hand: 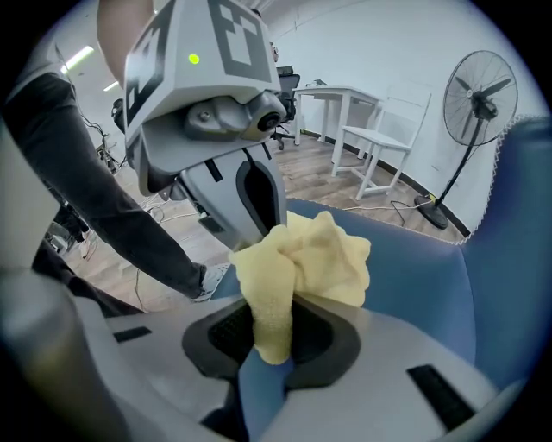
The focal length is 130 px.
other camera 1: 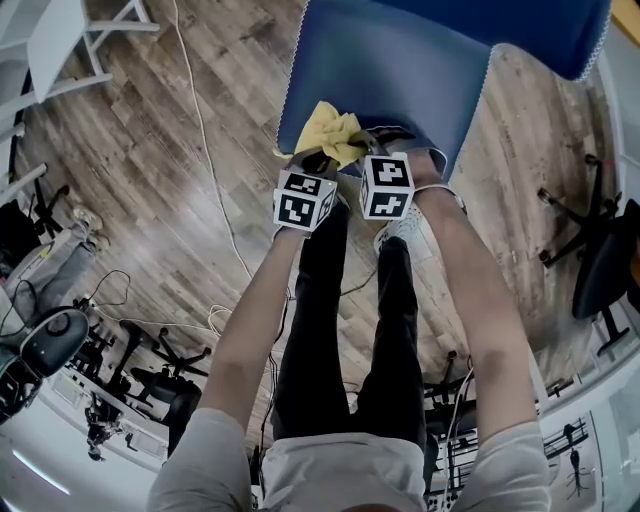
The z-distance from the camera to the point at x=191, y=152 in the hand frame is 4.9 cm.
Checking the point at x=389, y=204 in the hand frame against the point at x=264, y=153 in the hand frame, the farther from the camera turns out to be the point at x=389, y=204 in the hand frame.
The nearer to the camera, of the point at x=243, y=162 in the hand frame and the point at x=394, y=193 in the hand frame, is the point at x=243, y=162 in the hand frame.
